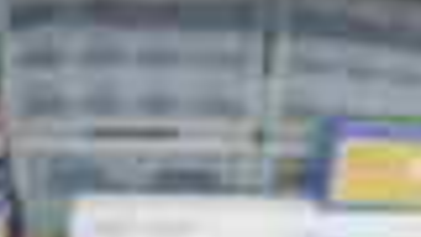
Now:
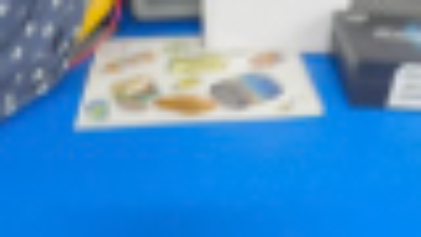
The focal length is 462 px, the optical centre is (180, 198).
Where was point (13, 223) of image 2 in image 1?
out of view
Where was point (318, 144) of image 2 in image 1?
out of view
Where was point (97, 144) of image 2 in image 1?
out of view
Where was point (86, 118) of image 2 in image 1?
out of view
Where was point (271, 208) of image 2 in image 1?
out of view
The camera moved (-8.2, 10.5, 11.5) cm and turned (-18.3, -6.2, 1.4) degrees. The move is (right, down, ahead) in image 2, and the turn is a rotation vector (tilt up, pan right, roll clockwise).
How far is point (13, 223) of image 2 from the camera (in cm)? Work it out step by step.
In image 1: out of view, so can't triangulate
Depth by eye ≈ 31.4 cm
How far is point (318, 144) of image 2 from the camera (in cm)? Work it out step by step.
In image 1: out of view, so can't triangulate
Depth by eye ≈ 35.0 cm
